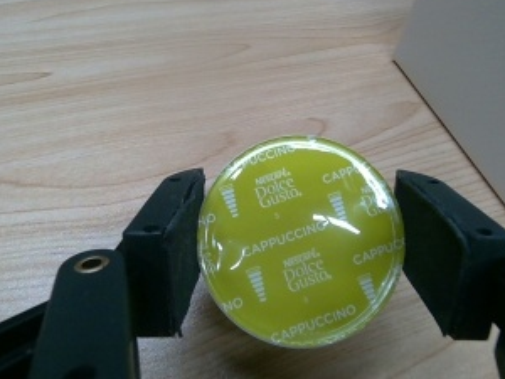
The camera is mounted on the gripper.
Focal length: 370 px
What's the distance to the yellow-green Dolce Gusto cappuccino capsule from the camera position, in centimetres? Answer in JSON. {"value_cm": 8.2}
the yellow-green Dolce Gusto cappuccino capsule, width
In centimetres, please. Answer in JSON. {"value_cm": 4.8}
